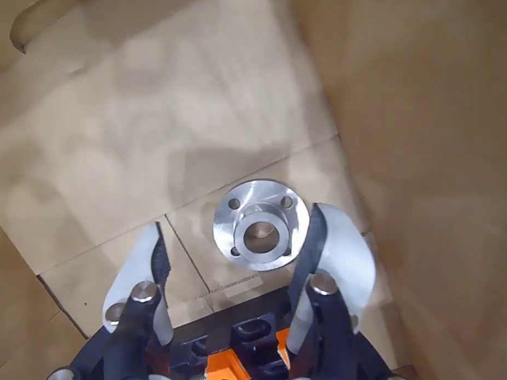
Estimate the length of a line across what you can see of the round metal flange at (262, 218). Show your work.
True size ~ 5.5 cm
Opposite edges: (242, 266), (278, 182)
Size in pixels = sqrt((278 - 242)**2 + (266 - 182)**2) = 91 px
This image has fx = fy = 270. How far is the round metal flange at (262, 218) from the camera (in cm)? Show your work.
Distance = focal length * true size / size in pixels = 270 * 5.5 / 91 = 16.3 cm
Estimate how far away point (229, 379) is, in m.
0.154
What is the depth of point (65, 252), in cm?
18.7
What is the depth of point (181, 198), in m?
0.168
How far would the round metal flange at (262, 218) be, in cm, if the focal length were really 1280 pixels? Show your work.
Distance = focal length * true size / size in pixels = 1280 * 5.5 / 91 = 77.4 cm
